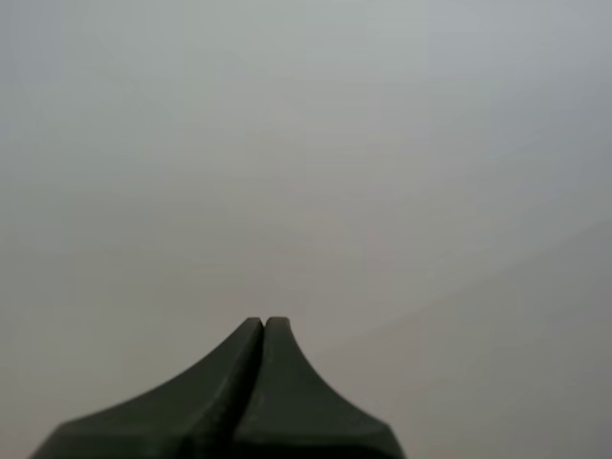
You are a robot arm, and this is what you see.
[INFO] depth reading for the spot at pixel (16,169): 35.8 cm
[INFO] the spot at pixel (338,99) → the spot at pixel (535,44) length: 15.9 cm
[INFO] measured depth of the spot at pixel (527,45): 28.8 cm
[INFO] Distance (the spot at pixel (69,414), the spot at pixel (563,67)): 61.4 cm
[INFO] range to the spot at pixel (69,414): 43.6 cm
